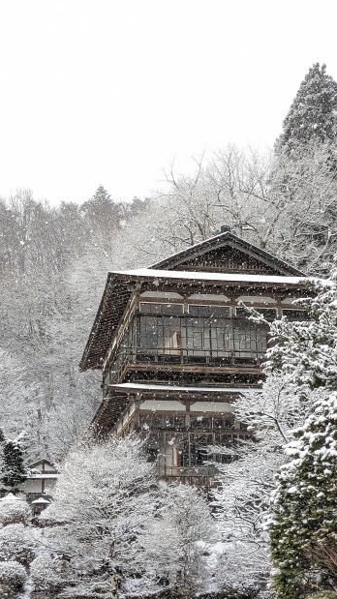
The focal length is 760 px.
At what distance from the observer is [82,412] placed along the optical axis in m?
43.6

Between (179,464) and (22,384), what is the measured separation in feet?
65.5

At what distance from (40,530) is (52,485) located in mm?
8952

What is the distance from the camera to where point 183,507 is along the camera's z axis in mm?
19235

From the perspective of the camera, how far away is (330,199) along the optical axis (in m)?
42.4

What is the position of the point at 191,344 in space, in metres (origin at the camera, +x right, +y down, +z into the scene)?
(0.84, 1.65, 28.15)

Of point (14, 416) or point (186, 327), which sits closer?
point (186, 327)

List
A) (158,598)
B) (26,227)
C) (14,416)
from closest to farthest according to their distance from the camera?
(158,598) < (14,416) < (26,227)

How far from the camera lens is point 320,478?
33.9 ft

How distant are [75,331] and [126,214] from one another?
1694 centimetres

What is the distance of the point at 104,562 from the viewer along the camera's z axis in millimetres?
18776

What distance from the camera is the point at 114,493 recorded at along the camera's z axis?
19.5 metres

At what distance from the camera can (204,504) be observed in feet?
66.4

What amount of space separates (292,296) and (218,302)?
2.97 m

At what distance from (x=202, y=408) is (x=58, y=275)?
28653 millimetres

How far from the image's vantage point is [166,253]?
45.0m

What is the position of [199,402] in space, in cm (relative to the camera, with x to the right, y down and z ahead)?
(110, 358, 2642)

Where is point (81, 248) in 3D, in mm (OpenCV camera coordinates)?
(-6464, -3826, 56658)

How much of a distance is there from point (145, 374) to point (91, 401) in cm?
1853

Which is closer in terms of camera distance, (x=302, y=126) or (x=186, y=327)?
(x=186, y=327)

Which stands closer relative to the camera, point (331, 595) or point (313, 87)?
point (331, 595)

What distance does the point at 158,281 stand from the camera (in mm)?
27363

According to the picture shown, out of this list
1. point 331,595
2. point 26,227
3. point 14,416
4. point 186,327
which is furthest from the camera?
point 26,227
